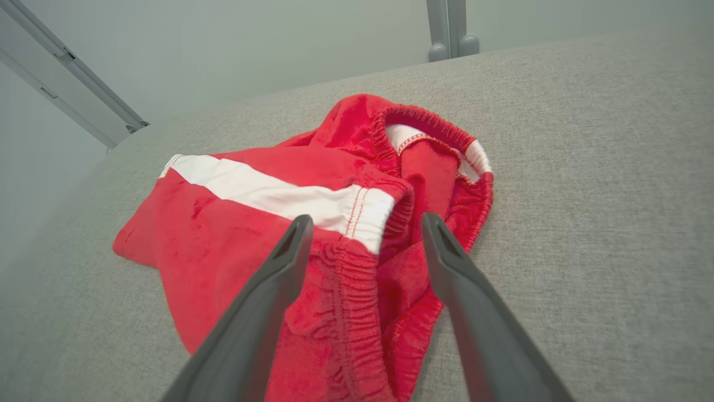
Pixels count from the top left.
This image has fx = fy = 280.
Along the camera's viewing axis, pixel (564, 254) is 5.4 inches out.
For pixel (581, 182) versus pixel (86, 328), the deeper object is pixel (86, 328).
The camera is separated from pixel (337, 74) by 25.4 inches.
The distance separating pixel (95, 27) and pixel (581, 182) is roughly 39.5 inches.
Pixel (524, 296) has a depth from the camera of 5.2 inches.
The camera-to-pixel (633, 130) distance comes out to 6.6 inches.
